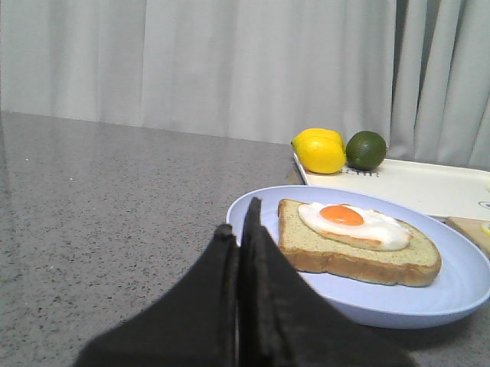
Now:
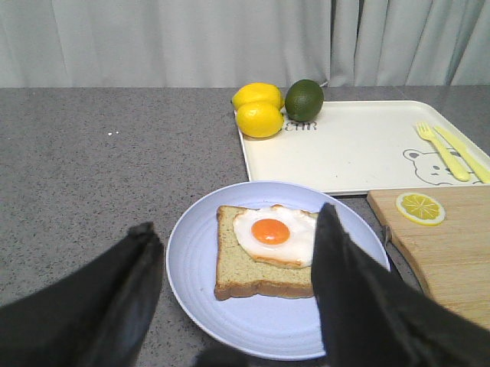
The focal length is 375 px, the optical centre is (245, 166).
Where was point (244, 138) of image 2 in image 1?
[304, 170]
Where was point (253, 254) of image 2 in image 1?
[322, 230]
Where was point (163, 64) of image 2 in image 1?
[228, 115]
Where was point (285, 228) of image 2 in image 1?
[358, 215]
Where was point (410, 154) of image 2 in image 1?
[487, 205]
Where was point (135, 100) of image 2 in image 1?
[197, 140]
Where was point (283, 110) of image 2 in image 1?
[343, 160]
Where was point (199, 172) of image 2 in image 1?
[257, 186]
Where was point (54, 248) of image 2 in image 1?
[106, 211]
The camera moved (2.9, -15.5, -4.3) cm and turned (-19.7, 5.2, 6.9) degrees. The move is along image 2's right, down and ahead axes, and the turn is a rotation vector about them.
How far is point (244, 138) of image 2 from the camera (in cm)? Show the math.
In image 1: (304, 170)
Lens distortion: small
Corrected for the turn = (304, 170) rotated by (19.7, -5.2, -6.9) degrees = (264, 32)
Parallax in y = 32 - 138 = -106 px
Pixels from centre = 32 - 166 = -134 px
Depth = (focal length · move down - pixels from centre · move ahead) / parallax = (375 · (-15.5) - (-134) · (-4.3)) / (-106) = (-5812.5 - 576.2) / (-106) = -6388.7 / (-106) = 60.3 cm
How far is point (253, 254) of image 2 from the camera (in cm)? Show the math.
In image 1: (322, 230)
Lens distortion: small
Corrected for the turn = (322, 230) rotated by (19.7, -5.2, -6.9) degrees = (286, 92)
Parallax in y = 92 - 254 = -162 px
Pixels from centre = 92 - 166 = -74 px
Depth = (focal length · move down - pixels from centre · move ahead) / parallax = (375 · (-15.5) - (-74) · (-4.3)) / (-162) = (-5812.5 - 318.2) / (-162) = -6130.7 / (-162) = 37.8 cm
